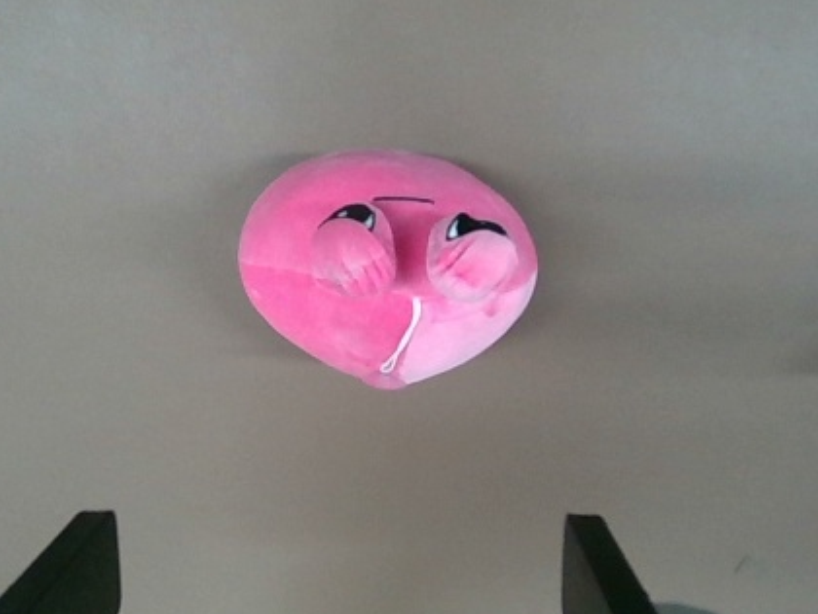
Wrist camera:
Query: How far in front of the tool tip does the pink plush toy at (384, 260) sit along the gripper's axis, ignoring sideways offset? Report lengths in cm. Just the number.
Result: 21.6
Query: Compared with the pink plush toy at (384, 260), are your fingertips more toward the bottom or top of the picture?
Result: bottom
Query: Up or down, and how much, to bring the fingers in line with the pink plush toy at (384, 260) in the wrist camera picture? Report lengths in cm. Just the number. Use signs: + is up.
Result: +5.0
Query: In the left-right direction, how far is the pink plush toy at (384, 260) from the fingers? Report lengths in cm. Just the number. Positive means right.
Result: +0.8
